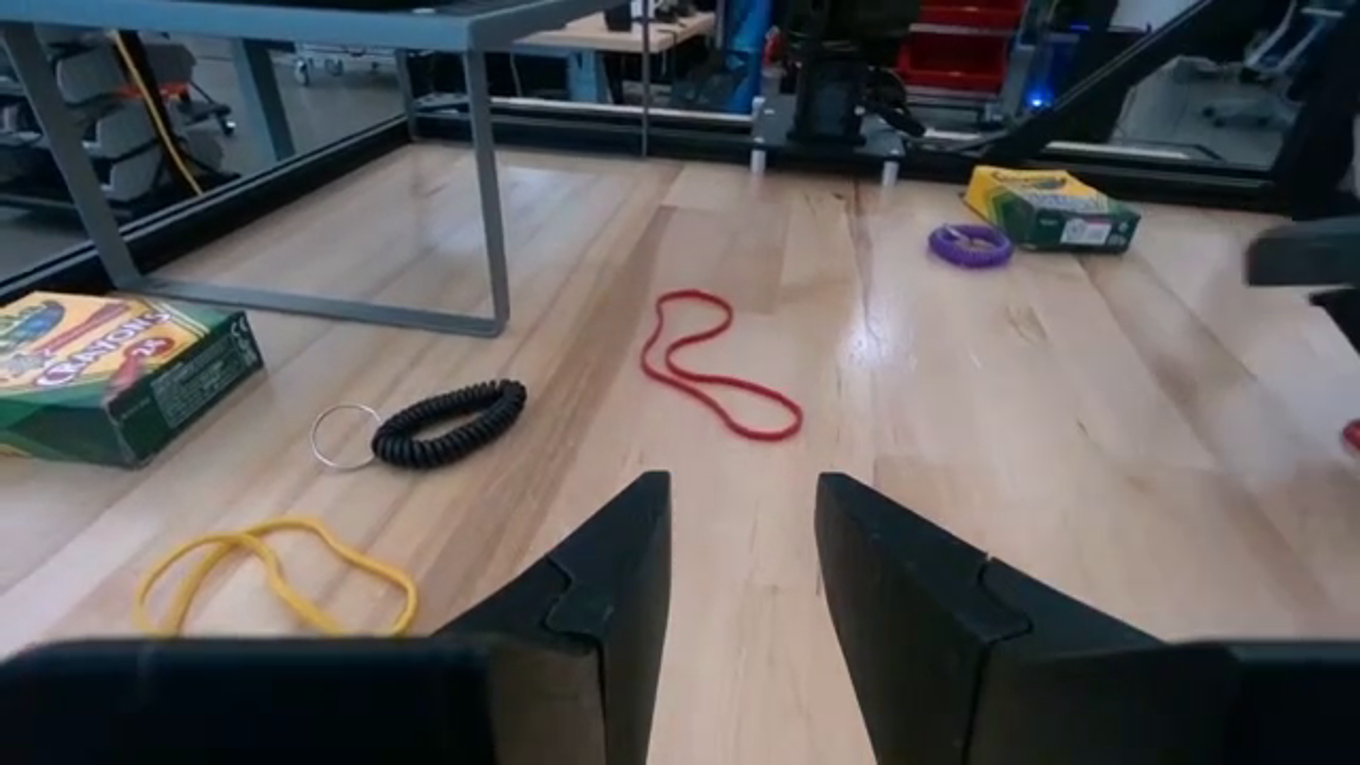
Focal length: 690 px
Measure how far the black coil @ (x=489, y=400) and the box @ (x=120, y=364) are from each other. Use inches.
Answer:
approx. 5.1 inches
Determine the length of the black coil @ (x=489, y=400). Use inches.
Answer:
approx. 2.3 inches
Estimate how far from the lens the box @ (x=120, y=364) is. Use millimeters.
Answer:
approx. 247 millimeters
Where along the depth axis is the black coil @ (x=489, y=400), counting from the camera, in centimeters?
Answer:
approx. 27.7 centimeters
